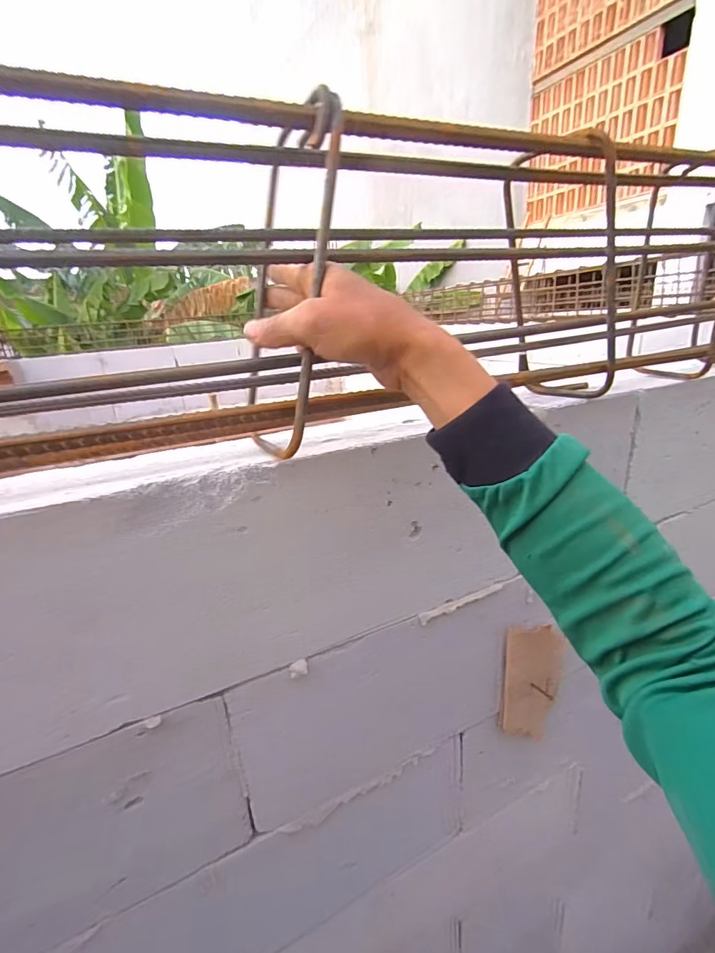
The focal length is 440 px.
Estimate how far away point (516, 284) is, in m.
0.449
